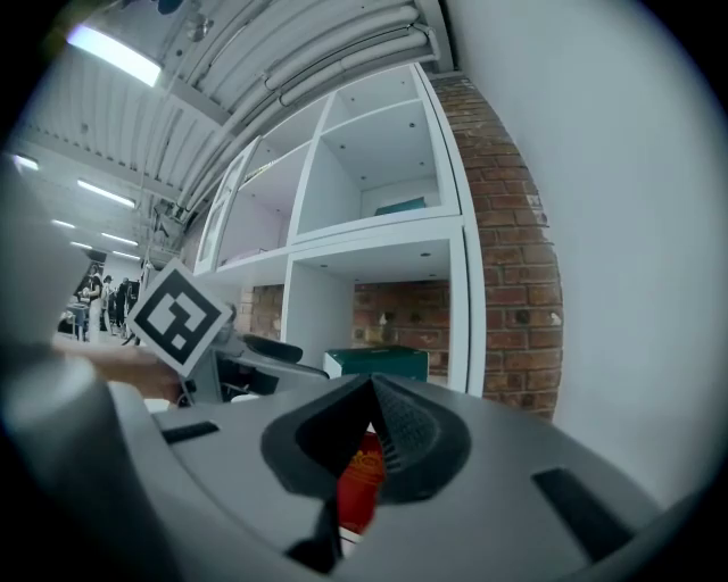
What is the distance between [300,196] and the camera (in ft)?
1.039

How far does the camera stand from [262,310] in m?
0.804

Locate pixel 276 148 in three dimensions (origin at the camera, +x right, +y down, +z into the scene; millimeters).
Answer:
(-431, -677, 633)

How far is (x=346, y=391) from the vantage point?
0.274 ft

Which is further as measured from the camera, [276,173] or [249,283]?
[249,283]

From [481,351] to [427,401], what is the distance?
0.132 m

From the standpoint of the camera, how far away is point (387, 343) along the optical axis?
51.6 cm

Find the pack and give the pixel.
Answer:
(381,362)

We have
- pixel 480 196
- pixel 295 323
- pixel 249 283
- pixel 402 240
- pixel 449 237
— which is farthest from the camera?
pixel 249 283

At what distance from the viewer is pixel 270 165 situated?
0.427 m

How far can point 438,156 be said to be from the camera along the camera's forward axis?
8.30 inches

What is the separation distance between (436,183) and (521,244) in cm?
31.1

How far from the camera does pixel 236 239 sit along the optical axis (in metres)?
0.535

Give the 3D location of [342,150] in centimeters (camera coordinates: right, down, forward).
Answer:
(-6.4, -37.6, 39.0)

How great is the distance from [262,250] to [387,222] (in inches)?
13.56

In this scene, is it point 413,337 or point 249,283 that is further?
point 249,283

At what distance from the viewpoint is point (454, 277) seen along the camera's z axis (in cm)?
17.9

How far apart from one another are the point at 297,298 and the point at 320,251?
97mm
